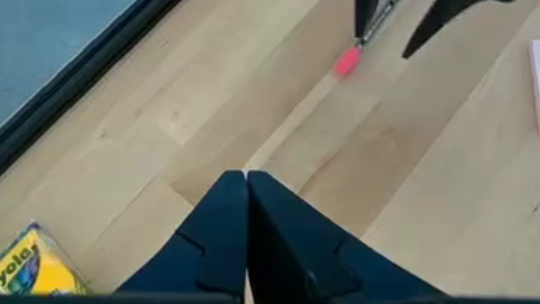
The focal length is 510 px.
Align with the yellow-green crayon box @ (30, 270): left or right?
Left
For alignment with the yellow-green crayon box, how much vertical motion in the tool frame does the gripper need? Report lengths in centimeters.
Down by 15.7 cm
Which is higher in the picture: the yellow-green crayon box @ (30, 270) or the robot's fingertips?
The robot's fingertips
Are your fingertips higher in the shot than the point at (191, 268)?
Yes
